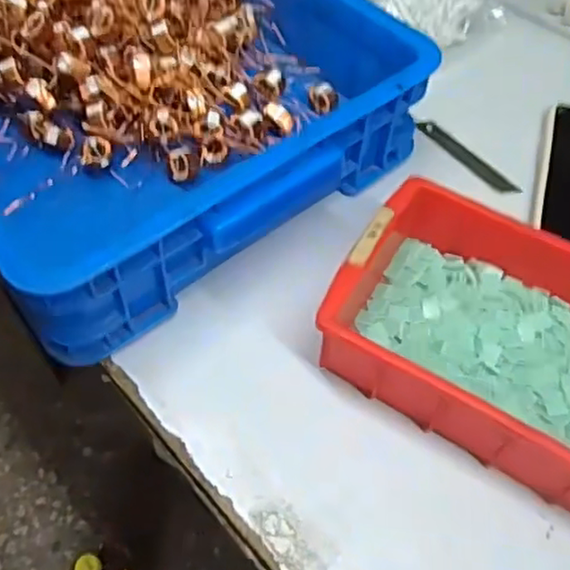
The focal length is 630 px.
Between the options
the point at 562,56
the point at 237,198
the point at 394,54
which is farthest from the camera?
the point at 562,56

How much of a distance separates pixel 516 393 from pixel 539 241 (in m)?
0.094

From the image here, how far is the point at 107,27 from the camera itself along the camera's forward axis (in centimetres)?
44.3

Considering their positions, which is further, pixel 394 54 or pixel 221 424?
pixel 394 54

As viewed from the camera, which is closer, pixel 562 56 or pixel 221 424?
pixel 221 424

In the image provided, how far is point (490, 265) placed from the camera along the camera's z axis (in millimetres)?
437

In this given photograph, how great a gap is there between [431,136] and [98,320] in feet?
1.025

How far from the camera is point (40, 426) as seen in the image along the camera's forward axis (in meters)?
1.092

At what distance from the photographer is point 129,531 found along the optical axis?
1.022 meters

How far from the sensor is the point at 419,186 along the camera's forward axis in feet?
1.355

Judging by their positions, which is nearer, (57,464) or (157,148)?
(157,148)

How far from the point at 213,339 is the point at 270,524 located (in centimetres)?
11.9

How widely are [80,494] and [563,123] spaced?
905 mm

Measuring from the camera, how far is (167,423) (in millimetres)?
388

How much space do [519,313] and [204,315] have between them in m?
0.204

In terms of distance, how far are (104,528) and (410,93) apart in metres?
0.870

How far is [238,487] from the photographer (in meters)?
0.373

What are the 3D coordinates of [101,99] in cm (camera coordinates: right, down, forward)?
(-13.9, -14.1, 45.6)

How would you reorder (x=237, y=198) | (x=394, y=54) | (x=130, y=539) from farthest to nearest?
1. (x=130, y=539)
2. (x=394, y=54)
3. (x=237, y=198)

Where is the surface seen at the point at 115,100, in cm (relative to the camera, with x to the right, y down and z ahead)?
(-12.7, -13.8, 45.2)

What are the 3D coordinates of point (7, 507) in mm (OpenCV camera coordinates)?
(-452, 358, 1039)

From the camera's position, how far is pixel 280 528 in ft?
1.186

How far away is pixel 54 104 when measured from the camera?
0.473m
